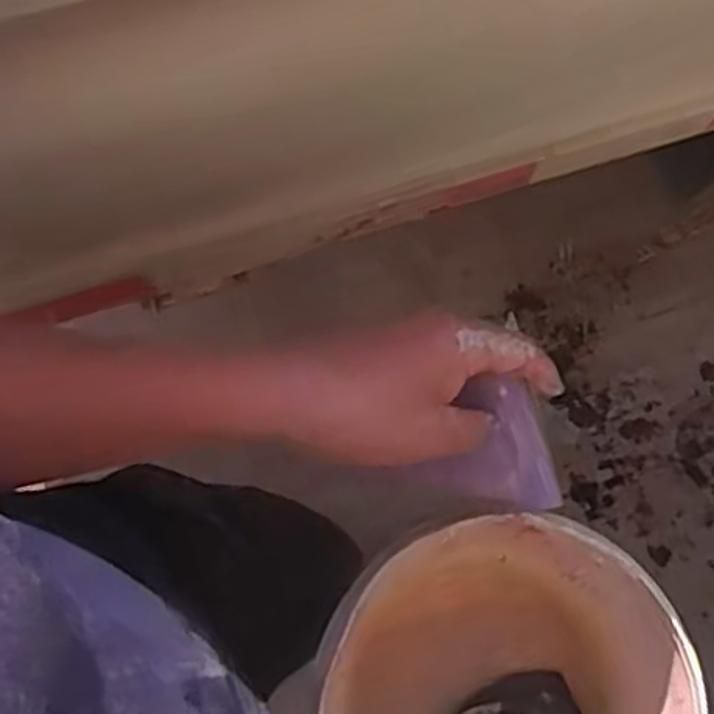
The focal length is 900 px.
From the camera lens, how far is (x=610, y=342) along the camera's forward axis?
4.990 feet

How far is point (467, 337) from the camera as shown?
1.627 ft

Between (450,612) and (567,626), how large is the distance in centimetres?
11.0

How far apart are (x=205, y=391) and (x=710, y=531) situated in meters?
1.19

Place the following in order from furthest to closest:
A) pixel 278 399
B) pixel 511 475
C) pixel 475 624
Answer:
1. pixel 475 624
2. pixel 511 475
3. pixel 278 399

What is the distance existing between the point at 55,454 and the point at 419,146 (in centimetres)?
30.0

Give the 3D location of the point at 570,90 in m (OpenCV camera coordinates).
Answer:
(0.146, -0.182, 0.596)

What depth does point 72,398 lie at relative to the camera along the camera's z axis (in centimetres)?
46.1

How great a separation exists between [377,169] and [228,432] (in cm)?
21.9

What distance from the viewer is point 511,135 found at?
0.61 meters

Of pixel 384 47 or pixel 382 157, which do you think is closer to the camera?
pixel 384 47

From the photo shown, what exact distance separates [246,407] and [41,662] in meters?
0.21

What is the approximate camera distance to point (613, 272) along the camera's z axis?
5.096 feet

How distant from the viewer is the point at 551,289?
5.202ft

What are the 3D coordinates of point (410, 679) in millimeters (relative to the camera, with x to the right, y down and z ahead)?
(52, 293, 841)

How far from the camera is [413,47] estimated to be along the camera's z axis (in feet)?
1.58

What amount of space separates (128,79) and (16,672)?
10.98 inches

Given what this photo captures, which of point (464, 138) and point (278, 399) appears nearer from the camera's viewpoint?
point (278, 399)

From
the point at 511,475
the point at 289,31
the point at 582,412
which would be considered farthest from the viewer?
the point at 582,412

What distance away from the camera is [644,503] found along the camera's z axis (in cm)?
144.8

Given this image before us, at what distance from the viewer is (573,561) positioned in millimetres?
708

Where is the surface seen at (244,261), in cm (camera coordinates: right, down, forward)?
(-8.0, -7.1, 66.8)
